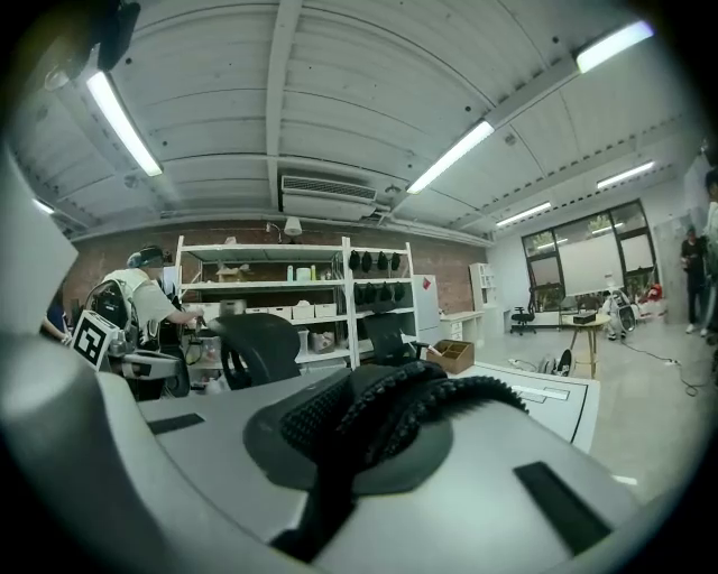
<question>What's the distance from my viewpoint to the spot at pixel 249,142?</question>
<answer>1.33 m.</answer>
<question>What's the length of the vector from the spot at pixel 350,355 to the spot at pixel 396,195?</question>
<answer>2.60 m.</answer>
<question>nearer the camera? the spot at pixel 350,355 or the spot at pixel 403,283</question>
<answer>The spot at pixel 350,355.</answer>
